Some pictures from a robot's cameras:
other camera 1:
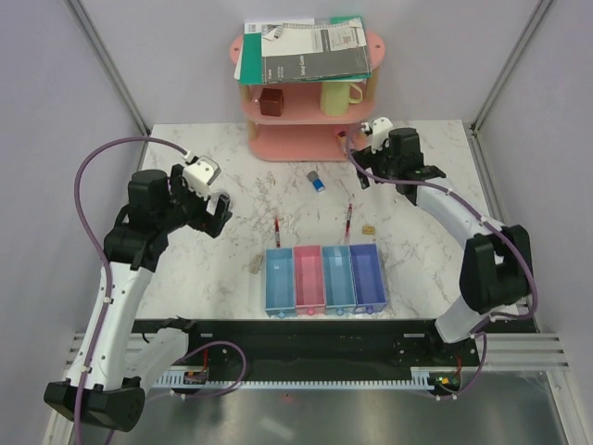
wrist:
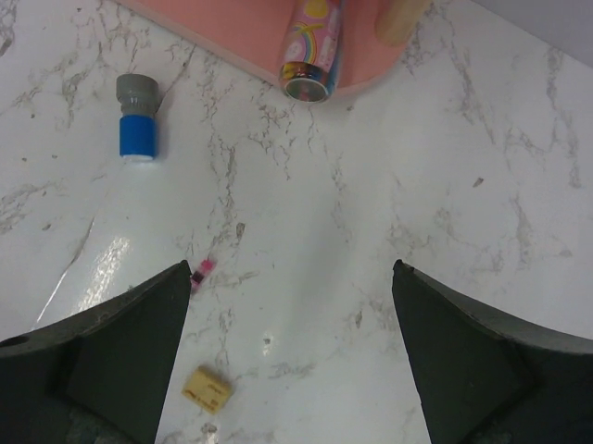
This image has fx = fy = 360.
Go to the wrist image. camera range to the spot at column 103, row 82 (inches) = 12.2
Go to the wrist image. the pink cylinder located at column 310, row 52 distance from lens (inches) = 10.2
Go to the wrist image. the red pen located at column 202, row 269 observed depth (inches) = 11.7
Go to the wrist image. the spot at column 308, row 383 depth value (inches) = 11.9
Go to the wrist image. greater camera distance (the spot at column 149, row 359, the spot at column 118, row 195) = spot at column 118, row 195
